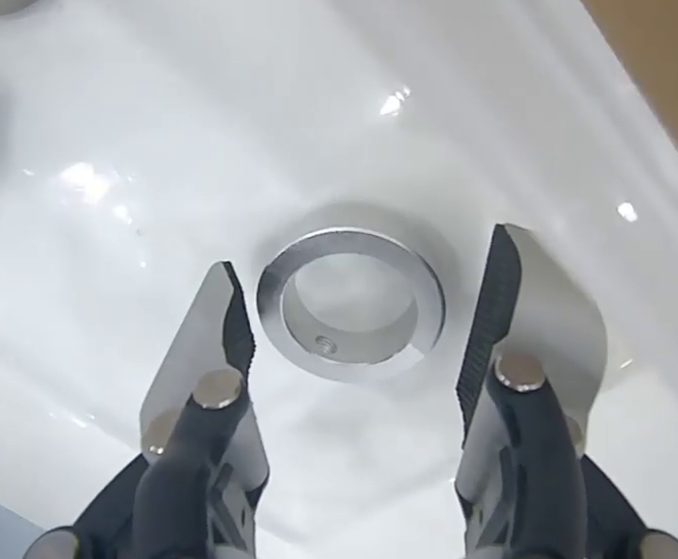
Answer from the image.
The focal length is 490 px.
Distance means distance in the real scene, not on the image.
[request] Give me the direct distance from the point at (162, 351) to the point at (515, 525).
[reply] ~0.138 metres.
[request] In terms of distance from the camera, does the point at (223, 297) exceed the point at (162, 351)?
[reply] Nope.
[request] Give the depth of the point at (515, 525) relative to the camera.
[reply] ~0.067 metres.
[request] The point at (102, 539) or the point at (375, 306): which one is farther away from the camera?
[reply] The point at (375, 306).
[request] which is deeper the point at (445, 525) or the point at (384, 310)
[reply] The point at (445, 525).
